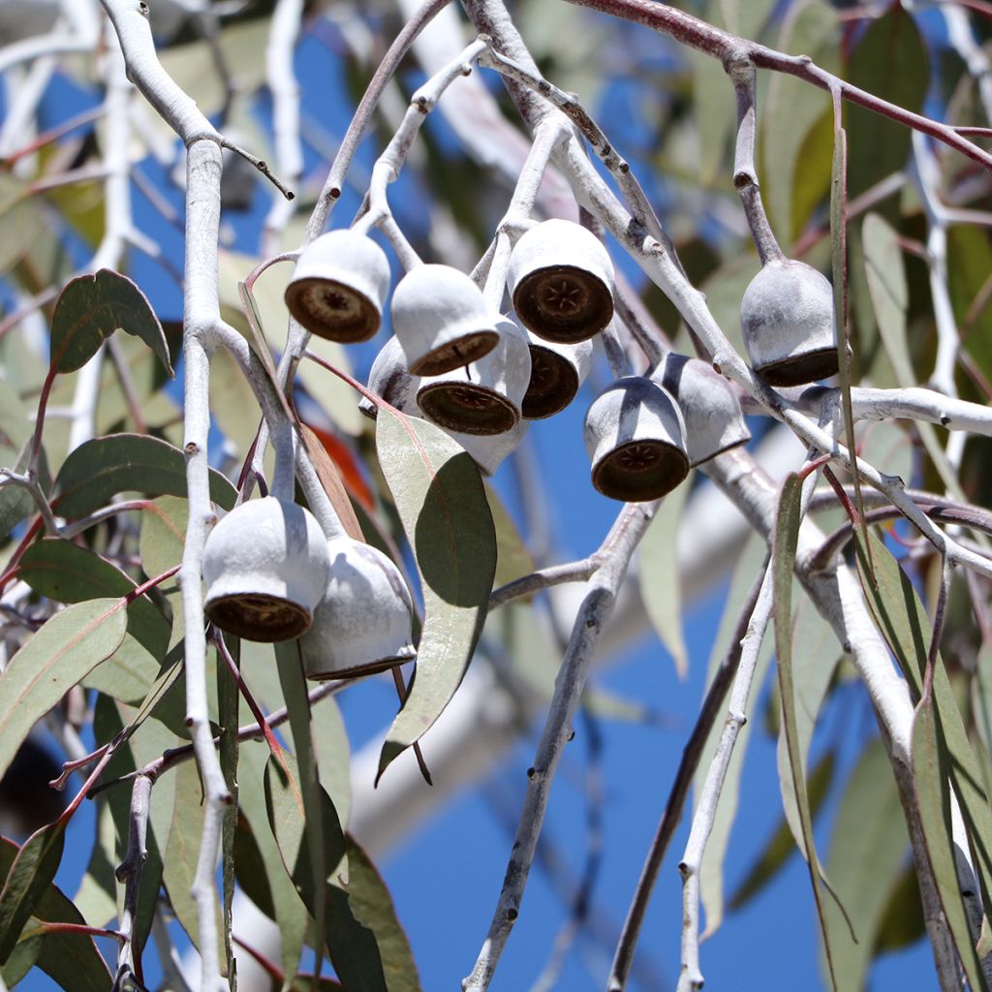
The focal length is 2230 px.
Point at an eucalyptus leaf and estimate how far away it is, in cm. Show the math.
Pixel: (442, 563)
Endpoints: (429, 727), (432, 425)
Size in pixels = sqrt((432 - 429)^2 + (727 - 425)^2) = 302 px
Actual size ≈ 5.9 cm
Depth = focal length * actual size / size in pixels = 2230 * 5.9 / 302 = 43.6 cm
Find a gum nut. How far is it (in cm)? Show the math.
Pixel: (264, 571)
Endpoints: (250, 639), (280, 499)
Size in pixels = sqrt((280 - 250)^2 + (639 - 499)^2) = 143 px
Actual size ≈ 2.5 cm
Depth = focal length * actual size / size in pixels = 2230 * 2.5 / 143 = 39.0 cm
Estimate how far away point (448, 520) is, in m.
0.444
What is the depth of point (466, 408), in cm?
43.5
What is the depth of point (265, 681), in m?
0.624
